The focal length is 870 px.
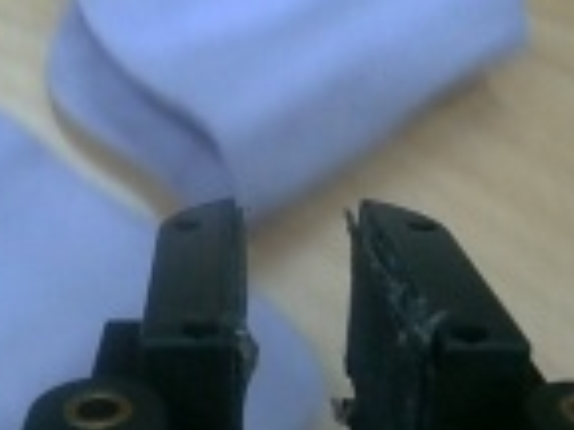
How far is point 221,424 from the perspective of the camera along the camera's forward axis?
7.5 cm

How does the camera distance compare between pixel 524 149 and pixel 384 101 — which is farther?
pixel 524 149

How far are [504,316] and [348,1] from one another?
0.391 feet

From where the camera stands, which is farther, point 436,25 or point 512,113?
point 512,113

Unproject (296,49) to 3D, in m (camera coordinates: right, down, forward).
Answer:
(0.002, -0.033, 0.175)

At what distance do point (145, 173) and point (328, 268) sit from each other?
45 mm

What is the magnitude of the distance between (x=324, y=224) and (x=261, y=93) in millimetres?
38

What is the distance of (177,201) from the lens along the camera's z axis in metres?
0.19

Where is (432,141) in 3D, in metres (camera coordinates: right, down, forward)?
(0.033, -0.017, 0.205)

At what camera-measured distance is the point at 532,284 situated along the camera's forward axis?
0.19m

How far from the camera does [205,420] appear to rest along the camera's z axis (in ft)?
0.24

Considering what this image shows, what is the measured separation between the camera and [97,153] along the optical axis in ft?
0.63

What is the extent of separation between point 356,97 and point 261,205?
3.0 cm

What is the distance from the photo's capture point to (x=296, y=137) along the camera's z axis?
167mm

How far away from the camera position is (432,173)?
201 millimetres

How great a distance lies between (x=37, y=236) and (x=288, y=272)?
0.05 metres

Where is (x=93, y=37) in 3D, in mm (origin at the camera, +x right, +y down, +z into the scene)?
(-45, -41, 198)

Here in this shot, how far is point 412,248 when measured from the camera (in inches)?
3.57

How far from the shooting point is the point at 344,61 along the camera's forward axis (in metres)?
0.17
